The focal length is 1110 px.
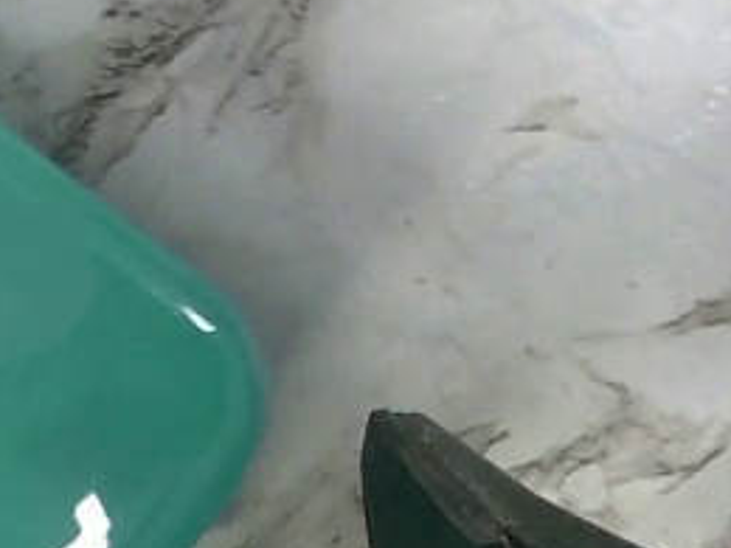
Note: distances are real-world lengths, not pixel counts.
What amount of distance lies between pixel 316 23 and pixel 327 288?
0.193 ft

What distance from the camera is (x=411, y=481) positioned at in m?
0.124

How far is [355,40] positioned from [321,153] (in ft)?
0.083

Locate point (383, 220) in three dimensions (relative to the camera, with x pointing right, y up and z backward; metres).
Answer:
(0.003, 0.012, -0.248)

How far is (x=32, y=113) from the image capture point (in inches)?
10.64

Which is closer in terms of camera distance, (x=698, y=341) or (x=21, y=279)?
(x=21, y=279)

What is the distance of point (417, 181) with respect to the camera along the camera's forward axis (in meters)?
0.245

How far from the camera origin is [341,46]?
0.246 metres

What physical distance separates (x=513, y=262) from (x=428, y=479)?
128mm

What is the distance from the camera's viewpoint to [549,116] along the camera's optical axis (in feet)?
0.772

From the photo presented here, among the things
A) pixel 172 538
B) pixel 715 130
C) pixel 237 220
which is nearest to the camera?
pixel 172 538

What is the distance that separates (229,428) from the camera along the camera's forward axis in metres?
0.189

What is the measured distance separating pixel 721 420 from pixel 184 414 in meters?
0.110

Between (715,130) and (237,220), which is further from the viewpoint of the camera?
(237,220)

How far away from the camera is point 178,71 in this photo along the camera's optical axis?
0.844 ft

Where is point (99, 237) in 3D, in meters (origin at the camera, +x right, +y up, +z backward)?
(-0.047, 0.007, -0.192)

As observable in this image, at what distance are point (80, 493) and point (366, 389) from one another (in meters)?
0.079

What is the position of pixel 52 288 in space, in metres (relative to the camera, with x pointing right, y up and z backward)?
(-0.058, -0.003, -0.198)

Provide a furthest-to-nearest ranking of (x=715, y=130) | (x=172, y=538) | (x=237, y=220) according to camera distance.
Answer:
(x=237, y=220) → (x=715, y=130) → (x=172, y=538)

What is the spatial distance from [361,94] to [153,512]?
0.340ft

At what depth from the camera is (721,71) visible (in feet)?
0.740

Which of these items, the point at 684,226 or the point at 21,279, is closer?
the point at 21,279

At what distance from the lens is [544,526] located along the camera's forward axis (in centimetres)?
10.3
